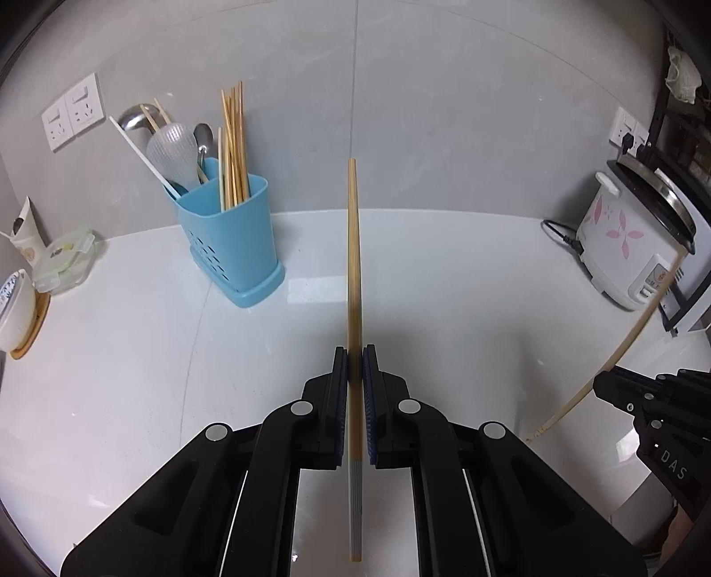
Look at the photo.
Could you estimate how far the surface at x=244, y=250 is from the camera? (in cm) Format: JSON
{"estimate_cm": 26}
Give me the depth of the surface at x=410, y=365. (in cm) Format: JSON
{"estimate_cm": 28}
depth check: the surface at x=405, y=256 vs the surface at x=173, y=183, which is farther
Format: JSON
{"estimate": "surface at x=405, y=256"}
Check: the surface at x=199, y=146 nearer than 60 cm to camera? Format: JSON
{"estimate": true}
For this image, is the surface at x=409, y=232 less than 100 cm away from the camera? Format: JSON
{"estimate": true}
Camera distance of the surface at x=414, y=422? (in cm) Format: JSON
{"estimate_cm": 7}
